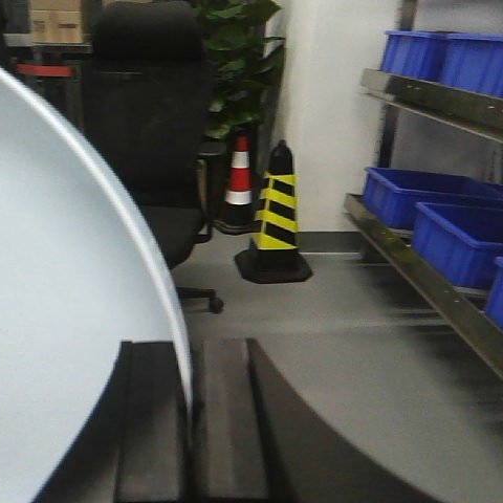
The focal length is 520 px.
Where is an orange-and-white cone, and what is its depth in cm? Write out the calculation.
Location: (237, 220)
Endpoints: (233, 153), (233, 234)
Span in the image = 234 - 153 = 81 px
Physical span ≈ 43.1 cm
Distance = focal length · physical span / span in the image = 520 · 43.1 / 81 = 276.7 cm
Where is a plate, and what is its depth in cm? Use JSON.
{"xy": [6, 261], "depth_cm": 15.1}
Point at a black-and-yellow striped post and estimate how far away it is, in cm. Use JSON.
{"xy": [271, 259], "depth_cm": 232.1}
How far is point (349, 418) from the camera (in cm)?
154.3
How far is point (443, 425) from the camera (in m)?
1.520
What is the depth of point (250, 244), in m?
2.422
